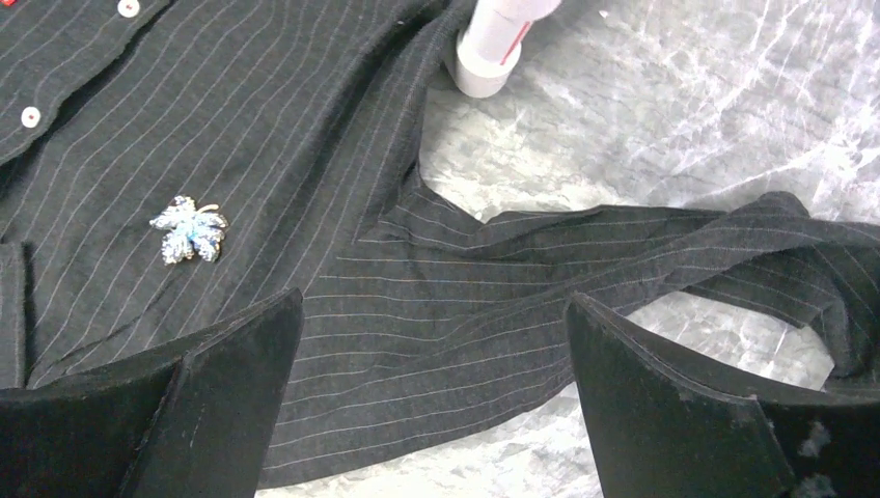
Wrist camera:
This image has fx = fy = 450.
Which direction, right or left, gets the white pole near [488, 62] over to the brooch near [189, 231]?
Answer: left
Advancing 20 centimetres: do the gripper fingertips stop short of the brooch near [189, 231]?
Answer: nope
As seen in the frame, should the white pole near [488, 62] be carried up or down to reach the brooch near [189, 231]?
Answer: down
